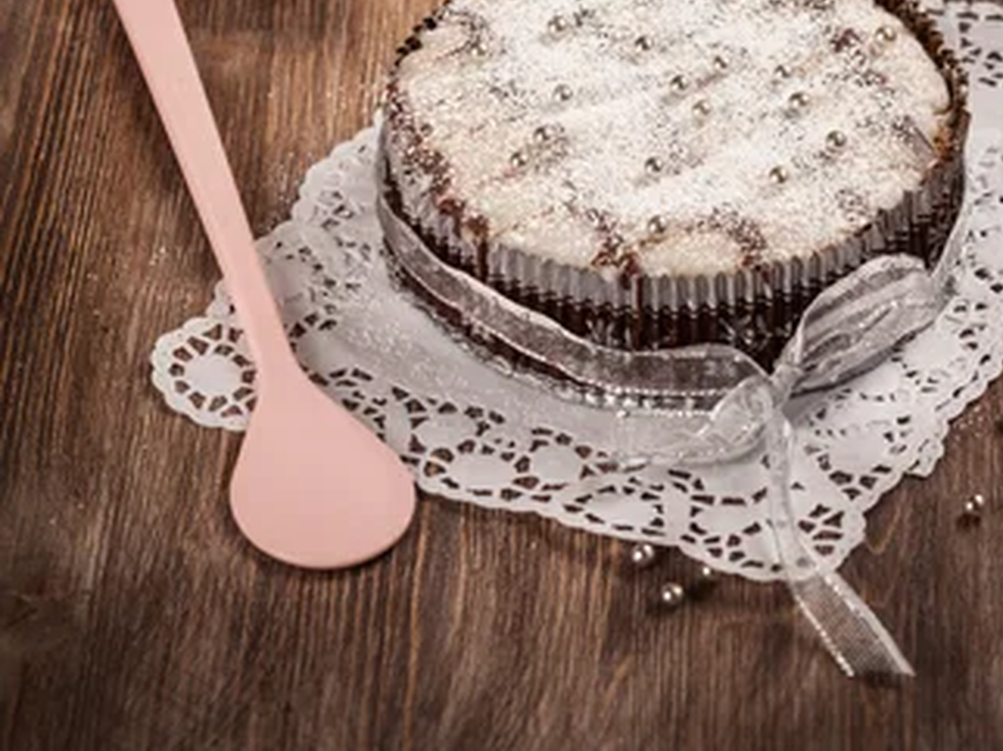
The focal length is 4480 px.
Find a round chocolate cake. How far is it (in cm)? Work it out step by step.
Position in the image: (674, 138)
Endpoints: (381, 151), (960, 126)
Size in the image = √((960 − 381)² + (151 − 126)²) = 580 px
Real size ≈ 16.3 cm
Distance from the camera = focal length × real size / size in the image = 4480 × 16.3 / 580 = 125.9 cm
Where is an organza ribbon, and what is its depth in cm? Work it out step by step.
Position in the image: (724, 397)
Endpoints: (381, 222), (911, 671)
Size in the image = √((911 − 381)² + (671 − 222)²) = 695 px
Real size ≈ 19.1 cm
Distance from the camera = focal length × real size / size in the image = 4480 × 19.1 / 695 = 123.1 cm
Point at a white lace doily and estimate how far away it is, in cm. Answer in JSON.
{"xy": [855, 437], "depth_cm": 124.0}
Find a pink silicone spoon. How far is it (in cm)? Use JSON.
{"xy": [291, 419], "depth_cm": 123.1}
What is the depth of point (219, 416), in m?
1.247
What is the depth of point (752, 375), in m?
1.226
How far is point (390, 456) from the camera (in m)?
1.228
